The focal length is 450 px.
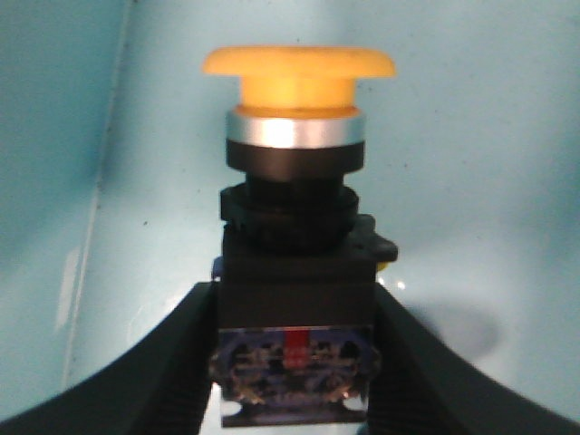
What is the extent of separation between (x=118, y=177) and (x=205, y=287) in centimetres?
7.8

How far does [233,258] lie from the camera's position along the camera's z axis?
3.50 inches

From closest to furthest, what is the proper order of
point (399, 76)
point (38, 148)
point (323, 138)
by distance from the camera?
point (323, 138)
point (38, 148)
point (399, 76)

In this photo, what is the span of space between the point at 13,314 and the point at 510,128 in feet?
0.561

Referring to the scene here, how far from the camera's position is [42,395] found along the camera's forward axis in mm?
169

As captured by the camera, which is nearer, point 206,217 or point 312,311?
point 312,311

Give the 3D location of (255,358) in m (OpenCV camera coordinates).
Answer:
(-0.007, 0.031, 0.092)

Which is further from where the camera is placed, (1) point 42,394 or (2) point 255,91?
(1) point 42,394

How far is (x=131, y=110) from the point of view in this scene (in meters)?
0.161

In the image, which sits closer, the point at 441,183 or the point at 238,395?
the point at 238,395

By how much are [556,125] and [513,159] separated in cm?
1.7

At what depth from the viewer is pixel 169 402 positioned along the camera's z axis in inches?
2.73

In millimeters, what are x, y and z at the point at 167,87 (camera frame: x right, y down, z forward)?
(-43, -42, 159)

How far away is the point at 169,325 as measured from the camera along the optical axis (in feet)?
0.291

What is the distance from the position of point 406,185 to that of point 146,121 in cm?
9.6

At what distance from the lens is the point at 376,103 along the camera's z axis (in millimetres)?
154

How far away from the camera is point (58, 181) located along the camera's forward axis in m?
0.144

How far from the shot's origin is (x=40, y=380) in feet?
0.537

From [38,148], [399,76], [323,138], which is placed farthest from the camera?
[399,76]

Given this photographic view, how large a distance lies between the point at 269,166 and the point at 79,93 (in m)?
0.090

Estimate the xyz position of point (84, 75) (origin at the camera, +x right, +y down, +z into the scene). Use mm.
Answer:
(-65, -42, 144)

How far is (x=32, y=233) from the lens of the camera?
13.8 cm

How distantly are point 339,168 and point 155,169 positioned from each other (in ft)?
0.316
